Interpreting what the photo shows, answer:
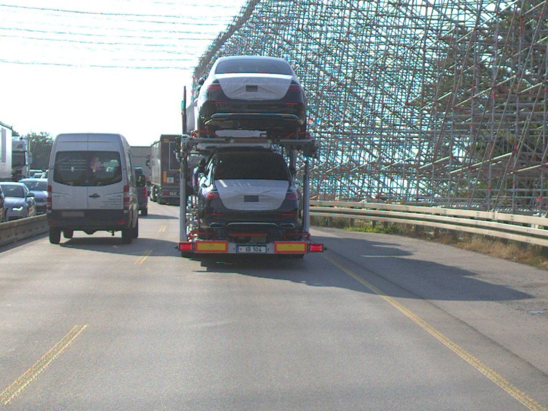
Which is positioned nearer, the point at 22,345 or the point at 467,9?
the point at 22,345

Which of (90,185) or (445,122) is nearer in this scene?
(90,185)

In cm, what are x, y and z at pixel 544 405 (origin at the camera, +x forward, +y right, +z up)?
(1114, 194, -143)

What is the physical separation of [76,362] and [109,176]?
22539 mm

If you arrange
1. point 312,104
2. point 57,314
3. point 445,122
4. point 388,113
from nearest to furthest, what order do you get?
point 57,314
point 312,104
point 445,122
point 388,113

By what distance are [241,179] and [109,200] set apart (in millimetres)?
9438

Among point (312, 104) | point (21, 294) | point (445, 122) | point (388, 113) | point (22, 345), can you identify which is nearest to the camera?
point (22, 345)

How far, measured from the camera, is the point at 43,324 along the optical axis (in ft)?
54.5

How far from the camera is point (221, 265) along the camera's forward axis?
26.6 m

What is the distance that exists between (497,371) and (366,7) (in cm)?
5736

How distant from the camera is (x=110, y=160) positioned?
117ft

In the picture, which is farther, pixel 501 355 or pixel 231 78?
pixel 231 78

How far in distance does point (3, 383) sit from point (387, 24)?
52.8m

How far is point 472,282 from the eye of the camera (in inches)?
970

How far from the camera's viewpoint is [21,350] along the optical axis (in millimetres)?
14206

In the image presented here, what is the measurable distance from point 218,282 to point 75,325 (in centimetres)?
723

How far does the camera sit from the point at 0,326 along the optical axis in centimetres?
1645

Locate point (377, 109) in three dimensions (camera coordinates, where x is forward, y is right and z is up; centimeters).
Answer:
(6512, 433, 401)

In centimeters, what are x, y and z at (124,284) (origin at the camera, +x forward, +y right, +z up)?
(2320, -223, -117)

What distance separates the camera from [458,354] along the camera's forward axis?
14.5 metres

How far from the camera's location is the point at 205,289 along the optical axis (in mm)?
22439

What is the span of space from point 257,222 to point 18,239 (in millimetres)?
10305

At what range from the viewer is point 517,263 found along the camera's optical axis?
30.3m
